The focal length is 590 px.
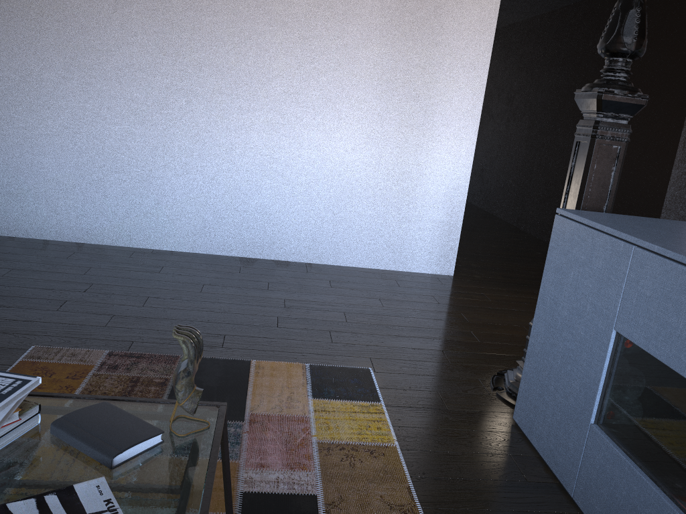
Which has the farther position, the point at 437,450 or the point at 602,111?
the point at 602,111

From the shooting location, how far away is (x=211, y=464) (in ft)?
3.67

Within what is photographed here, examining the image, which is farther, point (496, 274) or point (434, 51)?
point (496, 274)

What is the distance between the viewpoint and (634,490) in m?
1.54

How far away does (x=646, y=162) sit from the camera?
15.3 ft

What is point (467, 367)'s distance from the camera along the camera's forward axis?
9.04 ft

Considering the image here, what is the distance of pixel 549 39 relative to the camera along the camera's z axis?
21.5ft

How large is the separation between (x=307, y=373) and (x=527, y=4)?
5.53 meters

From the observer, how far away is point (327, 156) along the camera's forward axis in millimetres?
4069

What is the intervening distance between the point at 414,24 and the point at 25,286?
2831 mm

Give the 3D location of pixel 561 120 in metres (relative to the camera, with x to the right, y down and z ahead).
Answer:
(2.25, -1.44, 6.12)

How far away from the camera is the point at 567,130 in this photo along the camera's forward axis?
597cm

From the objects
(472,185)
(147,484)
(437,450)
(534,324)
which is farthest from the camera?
(472,185)

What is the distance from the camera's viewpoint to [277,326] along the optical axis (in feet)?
9.76

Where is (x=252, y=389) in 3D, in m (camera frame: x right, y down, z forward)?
(-0.35, 0.49, 2.28)

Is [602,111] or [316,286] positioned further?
[316,286]

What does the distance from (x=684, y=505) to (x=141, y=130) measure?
3.59m

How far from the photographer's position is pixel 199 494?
3.40 feet

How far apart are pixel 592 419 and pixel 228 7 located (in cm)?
323

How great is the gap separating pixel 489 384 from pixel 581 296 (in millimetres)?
848

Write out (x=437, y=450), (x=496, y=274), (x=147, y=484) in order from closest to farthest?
(x=147, y=484) < (x=437, y=450) < (x=496, y=274)

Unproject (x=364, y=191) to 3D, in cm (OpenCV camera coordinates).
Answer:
(15, -49, 416)

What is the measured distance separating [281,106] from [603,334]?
2.79 metres
